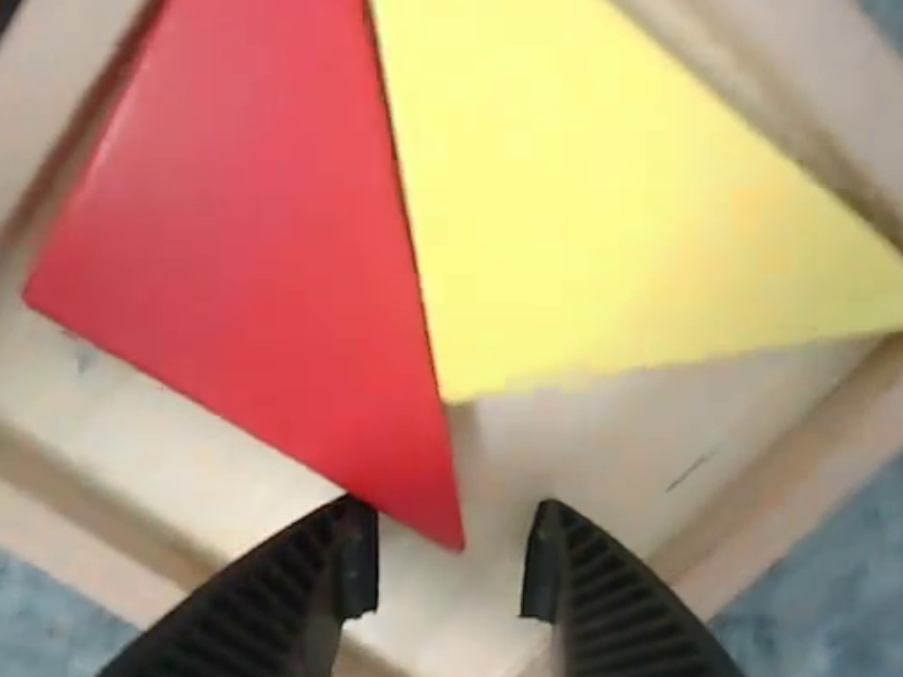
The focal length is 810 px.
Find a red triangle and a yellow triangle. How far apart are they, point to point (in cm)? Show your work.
Red triangle: at (228, 249), depth ≈ 11.9 cm
Yellow triangle: at (607, 226), depth ≈ 11.7 cm
Difference in the image plane ≈ 5.5 cm
Depth difference = 11.9 - 11.7 = 0.2 cm
Total distance = sqrt(difference in the image plane^2 + depth difference^2) = sqrt(5.5^2 + 0.2^2) = 5.5 cm
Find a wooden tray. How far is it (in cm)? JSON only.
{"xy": [82, 466], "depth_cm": 13.9}
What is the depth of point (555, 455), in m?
0.137
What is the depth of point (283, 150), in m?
0.114
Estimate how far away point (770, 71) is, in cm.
11.1
